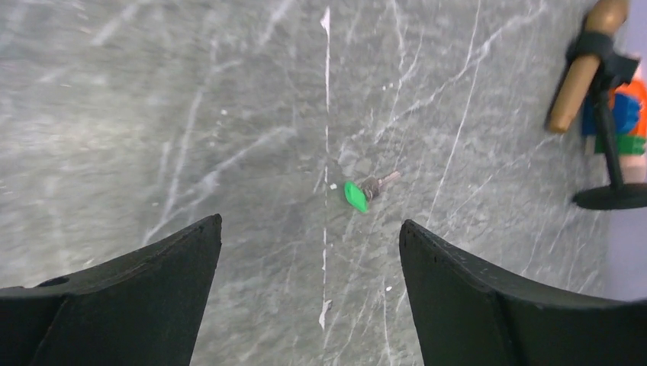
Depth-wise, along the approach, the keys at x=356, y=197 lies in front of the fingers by 0.122 meters.
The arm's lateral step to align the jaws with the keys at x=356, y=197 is 0.039 meters right.
